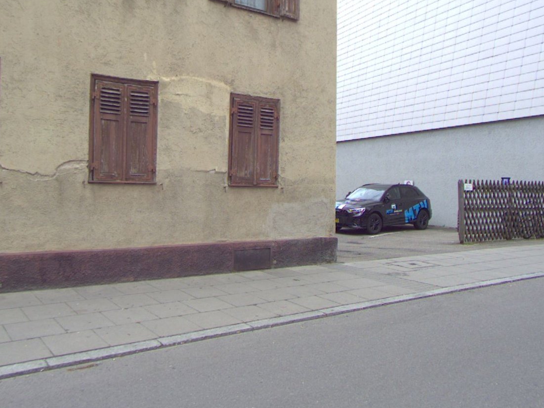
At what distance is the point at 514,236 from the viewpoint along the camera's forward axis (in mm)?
13842

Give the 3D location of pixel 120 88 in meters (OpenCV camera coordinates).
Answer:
(-2.06, -1.52, 6.36)

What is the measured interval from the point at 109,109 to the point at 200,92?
1461 millimetres

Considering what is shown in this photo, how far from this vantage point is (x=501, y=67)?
16917mm

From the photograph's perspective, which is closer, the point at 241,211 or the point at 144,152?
the point at 144,152

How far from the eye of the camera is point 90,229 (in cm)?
627

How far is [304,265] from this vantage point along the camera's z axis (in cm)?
853

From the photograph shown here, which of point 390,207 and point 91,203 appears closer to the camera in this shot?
point 91,203

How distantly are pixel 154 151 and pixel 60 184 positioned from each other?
4.66 feet

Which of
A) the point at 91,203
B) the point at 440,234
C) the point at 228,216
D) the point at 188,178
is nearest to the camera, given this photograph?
the point at 91,203

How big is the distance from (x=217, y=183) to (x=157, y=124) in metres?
1.32

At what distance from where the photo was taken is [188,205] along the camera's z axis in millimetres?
7172

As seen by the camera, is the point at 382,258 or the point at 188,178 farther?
the point at 382,258

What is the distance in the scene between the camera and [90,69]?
6101 millimetres

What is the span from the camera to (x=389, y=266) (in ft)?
28.6

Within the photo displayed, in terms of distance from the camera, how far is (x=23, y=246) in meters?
5.72

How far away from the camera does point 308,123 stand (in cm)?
865

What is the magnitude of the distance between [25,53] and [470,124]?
1606 centimetres

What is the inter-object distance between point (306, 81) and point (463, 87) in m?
11.7

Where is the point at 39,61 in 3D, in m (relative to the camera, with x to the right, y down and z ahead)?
(-2.89, -1.70, 5.65)

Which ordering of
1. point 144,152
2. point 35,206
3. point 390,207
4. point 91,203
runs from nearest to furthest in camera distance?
1. point 35,206
2. point 91,203
3. point 144,152
4. point 390,207

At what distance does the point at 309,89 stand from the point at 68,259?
4.90 meters

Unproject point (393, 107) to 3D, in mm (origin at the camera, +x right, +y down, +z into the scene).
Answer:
(5068, -3947, 21427)
